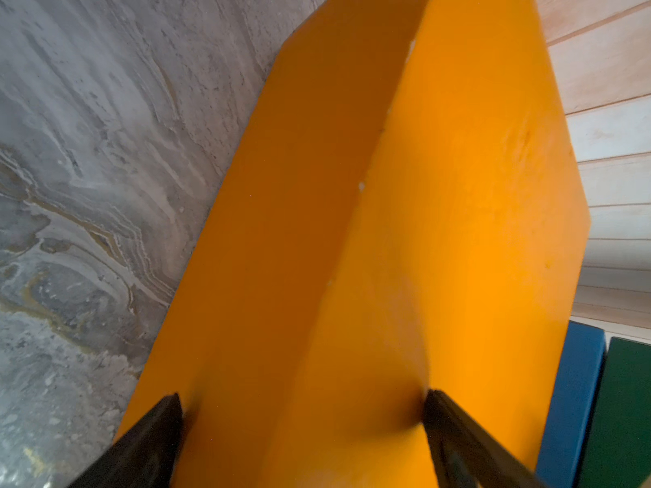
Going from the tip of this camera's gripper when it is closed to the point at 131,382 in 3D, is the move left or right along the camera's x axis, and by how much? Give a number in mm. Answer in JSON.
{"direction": "left", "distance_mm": 96}

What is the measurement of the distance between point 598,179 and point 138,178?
434mm

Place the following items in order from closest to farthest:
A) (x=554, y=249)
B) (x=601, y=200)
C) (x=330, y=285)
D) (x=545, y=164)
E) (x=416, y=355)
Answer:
(x=330, y=285) → (x=416, y=355) → (x=545, y=164) → (x=554, y=249) → (x=601, y=200)

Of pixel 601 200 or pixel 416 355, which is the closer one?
pixel 416 355

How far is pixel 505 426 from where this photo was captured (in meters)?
0.16

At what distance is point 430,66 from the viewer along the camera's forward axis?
8.3 cm

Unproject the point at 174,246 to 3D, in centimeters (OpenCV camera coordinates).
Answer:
(-8.4, 0.2, 14.6)

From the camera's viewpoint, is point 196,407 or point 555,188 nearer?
point 196,407

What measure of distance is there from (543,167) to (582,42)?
6.10 inches

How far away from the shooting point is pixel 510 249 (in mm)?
131

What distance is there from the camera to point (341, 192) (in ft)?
0.25

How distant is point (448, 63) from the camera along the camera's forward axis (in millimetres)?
88

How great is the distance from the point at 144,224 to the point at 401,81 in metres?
0.13

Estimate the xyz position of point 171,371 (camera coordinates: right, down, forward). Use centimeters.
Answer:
(-6.3, 4.9, 10.6)

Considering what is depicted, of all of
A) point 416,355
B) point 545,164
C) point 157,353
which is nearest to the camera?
point 416,355

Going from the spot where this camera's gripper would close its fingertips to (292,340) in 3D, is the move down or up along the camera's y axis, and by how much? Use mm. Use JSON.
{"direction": "up", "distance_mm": 30}

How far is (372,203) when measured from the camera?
0.07 meters

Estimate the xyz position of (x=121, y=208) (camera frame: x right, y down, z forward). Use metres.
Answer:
(-0.102, -0.017, 0.129)

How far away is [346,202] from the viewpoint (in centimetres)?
7.4

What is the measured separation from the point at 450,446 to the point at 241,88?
188 mm

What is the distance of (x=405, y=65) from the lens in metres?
0.08

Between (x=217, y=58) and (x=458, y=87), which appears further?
(x=217, y=58)

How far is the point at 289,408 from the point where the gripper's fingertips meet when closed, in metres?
0.04

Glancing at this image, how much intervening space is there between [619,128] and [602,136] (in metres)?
0.01

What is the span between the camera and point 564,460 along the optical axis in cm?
31.8

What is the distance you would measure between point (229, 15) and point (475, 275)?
7.25 inches

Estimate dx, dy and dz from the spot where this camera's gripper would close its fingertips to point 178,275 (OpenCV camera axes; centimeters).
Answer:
(-7.5, -3.6, 5.4)
